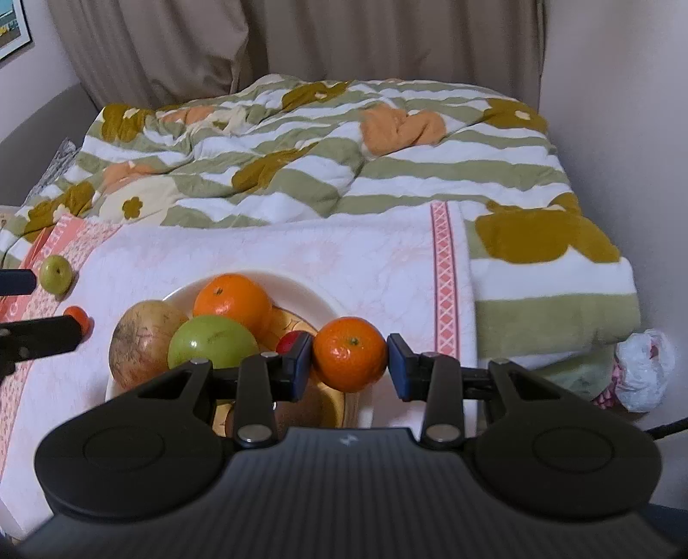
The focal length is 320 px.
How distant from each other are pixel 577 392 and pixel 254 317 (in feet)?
1.780

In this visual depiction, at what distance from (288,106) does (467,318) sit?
983mm

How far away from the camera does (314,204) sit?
0.607 m

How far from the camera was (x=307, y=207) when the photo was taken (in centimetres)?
59.8

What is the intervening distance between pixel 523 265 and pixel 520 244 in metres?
0.035

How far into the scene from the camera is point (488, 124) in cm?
75.3

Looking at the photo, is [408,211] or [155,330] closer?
[155,330]

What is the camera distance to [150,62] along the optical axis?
40.76 inches

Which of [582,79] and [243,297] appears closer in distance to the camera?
[243,297]

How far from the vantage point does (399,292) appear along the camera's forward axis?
0.831 feet

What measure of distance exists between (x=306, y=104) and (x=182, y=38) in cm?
71.0

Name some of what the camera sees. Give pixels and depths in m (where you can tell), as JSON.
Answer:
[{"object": "green striped flowered quilt", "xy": [327, 164], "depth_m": 0.661}, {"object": "small orange fruit", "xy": [80, 318], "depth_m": 0.255}, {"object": "white plastic bag", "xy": [643, 370]}, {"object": "small mandarin", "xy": [349, 354], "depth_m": 0.128}, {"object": "white towel", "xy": [344, 254], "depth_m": 0.290}]

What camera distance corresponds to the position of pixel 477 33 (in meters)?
0.942

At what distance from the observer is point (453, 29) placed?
95.2 centimetres

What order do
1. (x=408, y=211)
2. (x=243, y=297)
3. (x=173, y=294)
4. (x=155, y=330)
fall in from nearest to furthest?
(x=155, y=330) → (x=243, y=297) → (x=173, y=294) → (x=408, y=211)

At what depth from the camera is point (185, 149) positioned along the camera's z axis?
87.0 centimetres

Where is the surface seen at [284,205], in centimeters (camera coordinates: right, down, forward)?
(-11.7, -10.8, 57.9)

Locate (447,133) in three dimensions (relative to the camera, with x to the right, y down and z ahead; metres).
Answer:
(0.253, -0.329, 0.738)
